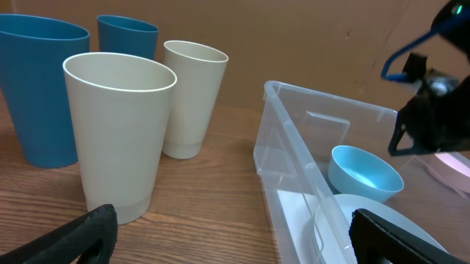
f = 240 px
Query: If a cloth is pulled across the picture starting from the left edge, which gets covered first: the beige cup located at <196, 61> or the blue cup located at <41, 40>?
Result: the blue cup
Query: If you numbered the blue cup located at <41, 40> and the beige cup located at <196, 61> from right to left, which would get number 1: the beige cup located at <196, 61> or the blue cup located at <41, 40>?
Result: the beige cup
